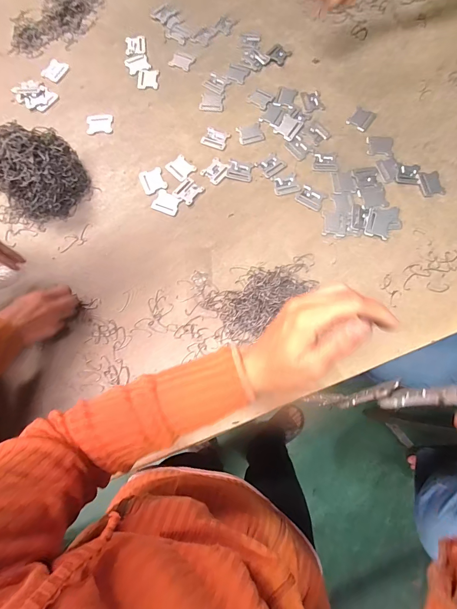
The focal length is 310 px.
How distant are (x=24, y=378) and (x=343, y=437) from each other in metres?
1.167

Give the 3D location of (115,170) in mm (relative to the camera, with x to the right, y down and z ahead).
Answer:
(-231, -276, 643)

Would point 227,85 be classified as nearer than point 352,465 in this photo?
Yes

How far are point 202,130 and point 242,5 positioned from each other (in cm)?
39.9

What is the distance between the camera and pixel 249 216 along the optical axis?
60.2 cm

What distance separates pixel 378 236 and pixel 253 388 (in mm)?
448

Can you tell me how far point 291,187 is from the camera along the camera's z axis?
2.036ft

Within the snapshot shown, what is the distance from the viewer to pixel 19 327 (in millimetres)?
463

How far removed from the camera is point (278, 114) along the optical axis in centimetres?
67.0

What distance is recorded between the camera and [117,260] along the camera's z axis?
0.589m

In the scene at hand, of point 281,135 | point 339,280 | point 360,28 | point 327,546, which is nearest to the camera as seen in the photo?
point 339,280

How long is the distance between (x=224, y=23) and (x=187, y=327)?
75.0 centimetres

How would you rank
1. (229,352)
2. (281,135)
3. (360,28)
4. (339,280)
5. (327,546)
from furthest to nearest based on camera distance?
(327,546)
(360,28)
(281,135)
(339,280)
(229,352)

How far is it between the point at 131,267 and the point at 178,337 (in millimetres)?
161

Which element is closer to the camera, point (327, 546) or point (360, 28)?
point (360, 28)

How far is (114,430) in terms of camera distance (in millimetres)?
281

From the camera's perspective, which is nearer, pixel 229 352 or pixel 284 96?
pixel 229 352

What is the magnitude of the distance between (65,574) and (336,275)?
527mm

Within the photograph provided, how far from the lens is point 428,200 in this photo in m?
0.600

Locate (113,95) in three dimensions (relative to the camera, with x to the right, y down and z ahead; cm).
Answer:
(-26.0, -47.0, 70.5)

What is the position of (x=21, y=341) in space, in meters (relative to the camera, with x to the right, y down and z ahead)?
(-0.311, 0.055, 0.469)

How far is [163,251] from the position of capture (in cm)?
59.3

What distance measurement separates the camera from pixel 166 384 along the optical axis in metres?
0.290
